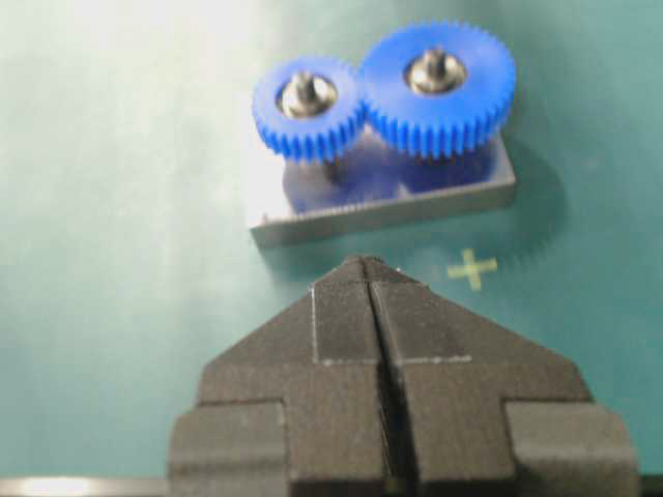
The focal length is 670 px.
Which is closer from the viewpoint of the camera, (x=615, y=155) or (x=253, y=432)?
(x=253, y=432)

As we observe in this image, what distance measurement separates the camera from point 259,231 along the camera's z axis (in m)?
0.38

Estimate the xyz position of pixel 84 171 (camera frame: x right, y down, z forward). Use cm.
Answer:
(-16.0, -5.8, 44.5)

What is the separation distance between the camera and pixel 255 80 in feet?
1.51

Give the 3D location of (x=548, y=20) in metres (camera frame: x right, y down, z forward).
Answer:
(0.149, -0.160, 0.452)

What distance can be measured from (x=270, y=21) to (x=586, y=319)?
0.31 metres

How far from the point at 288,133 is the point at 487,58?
11.3 centimetres

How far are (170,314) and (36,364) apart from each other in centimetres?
8.0

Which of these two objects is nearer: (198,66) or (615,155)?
(615,155)

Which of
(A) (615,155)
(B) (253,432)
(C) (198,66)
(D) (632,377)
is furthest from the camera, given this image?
(C) (198,66)

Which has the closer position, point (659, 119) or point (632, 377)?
point (632, 377)

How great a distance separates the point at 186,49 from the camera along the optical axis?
0.49 meters

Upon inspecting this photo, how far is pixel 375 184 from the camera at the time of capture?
1.248ft

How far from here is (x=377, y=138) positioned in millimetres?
398

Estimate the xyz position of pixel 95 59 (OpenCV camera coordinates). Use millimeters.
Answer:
(-172, -148, 500)

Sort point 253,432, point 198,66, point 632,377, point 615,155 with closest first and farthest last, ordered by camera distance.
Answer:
point 253,432 < point 632,377 < point 615,155 < point 198,66

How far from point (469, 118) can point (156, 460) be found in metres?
0.23

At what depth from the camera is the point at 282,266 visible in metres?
0.39

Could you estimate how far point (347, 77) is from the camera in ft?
1.20

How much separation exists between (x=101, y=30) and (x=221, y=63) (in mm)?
112

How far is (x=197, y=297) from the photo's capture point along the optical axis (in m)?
0.38

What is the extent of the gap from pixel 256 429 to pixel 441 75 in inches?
11.92

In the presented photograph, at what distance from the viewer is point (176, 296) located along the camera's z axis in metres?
0.38
